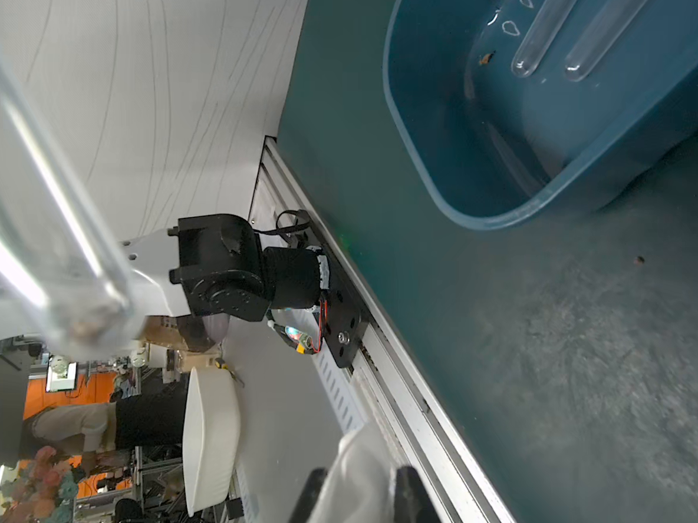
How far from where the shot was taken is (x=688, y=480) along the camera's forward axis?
6.22 inches

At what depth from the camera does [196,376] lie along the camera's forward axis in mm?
683

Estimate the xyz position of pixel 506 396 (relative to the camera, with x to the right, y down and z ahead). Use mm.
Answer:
(94, 75, 234)

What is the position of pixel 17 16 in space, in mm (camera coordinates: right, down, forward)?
(-375, -259, 456)

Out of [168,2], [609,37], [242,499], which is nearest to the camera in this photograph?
[609,37]

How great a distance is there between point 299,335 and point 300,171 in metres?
0.20

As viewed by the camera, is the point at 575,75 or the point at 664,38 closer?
the point at 664,38

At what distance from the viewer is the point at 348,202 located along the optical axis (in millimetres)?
406

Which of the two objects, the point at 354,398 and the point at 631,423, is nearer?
the point at 631,423

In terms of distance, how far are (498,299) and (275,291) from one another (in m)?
0.22

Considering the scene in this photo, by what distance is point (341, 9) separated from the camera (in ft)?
1.46

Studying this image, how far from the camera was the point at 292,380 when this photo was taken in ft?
1.62

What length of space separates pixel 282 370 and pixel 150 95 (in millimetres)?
389

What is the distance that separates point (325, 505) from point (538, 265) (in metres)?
0.18

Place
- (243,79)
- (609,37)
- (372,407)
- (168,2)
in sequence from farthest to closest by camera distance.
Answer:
(243,79) > (168,2) > (372,407) > (609,37)

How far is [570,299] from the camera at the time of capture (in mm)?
204

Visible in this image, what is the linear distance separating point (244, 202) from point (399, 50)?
0.49 meters

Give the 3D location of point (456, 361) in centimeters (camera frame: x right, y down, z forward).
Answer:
(7.4, 6.3, 26.8)

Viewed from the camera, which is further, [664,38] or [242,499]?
[242,499]

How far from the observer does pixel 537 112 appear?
0.738 ft

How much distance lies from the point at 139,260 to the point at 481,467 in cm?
29.6

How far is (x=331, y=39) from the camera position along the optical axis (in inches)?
18.24

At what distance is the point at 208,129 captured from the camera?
589 millimetres
